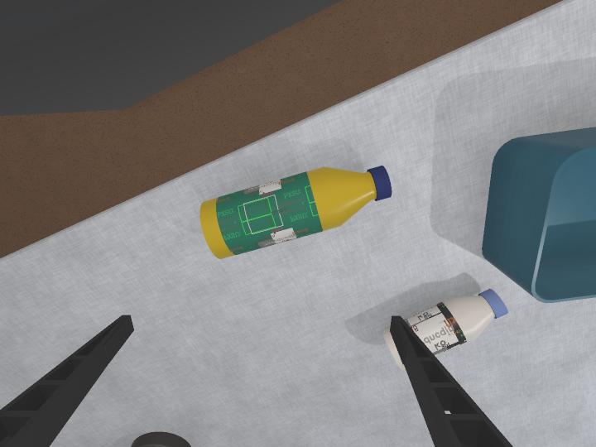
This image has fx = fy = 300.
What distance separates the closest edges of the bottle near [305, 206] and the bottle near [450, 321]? ~0.155 m
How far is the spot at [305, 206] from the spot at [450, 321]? ~0.213 m
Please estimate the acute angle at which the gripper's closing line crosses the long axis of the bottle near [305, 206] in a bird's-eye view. ~15°
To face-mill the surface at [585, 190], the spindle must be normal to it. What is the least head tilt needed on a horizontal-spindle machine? ~90°
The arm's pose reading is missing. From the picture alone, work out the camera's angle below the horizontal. ~68°
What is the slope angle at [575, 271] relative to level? ~90°
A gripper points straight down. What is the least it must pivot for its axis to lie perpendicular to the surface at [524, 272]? ~90°
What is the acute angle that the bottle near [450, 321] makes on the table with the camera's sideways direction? ~31°
